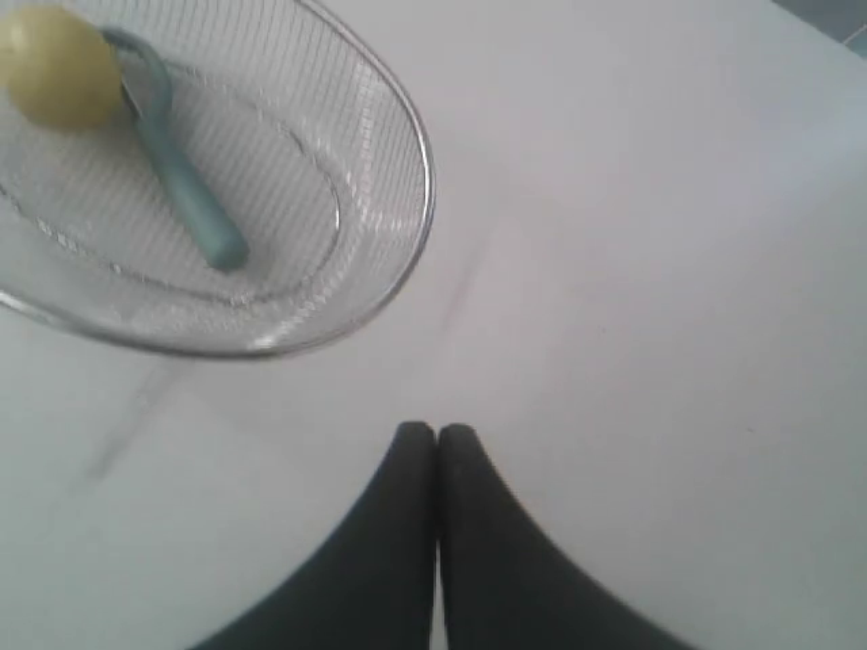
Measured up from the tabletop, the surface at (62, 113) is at 1.4 inches.
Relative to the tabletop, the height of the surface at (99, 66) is 1.8 inches.
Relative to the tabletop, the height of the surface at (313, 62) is 1.7 inches.
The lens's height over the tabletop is 15.4 inches.
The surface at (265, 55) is 1.1 inches above the tabletop.
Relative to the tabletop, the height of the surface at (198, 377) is 0.0 inches.
